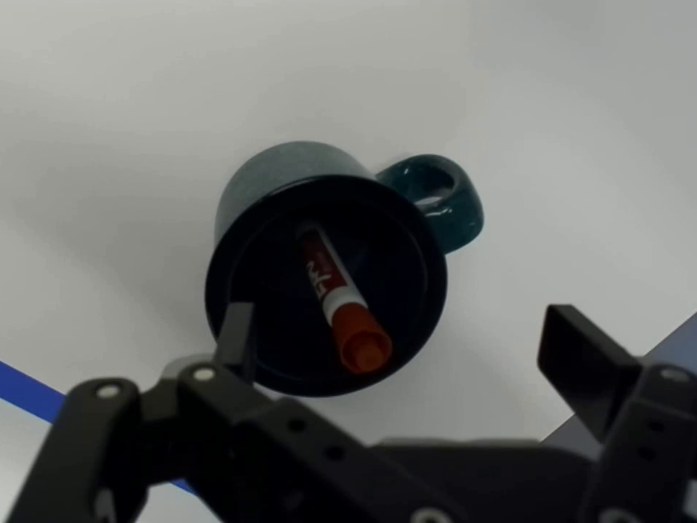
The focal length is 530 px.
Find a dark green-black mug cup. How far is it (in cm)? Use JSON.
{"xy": [399, 216], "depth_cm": 21.2}
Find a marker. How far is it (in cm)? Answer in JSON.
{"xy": [364, 342], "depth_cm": 18.8}
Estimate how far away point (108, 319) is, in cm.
31.1
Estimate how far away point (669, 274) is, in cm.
34.7
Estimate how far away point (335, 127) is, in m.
0.280
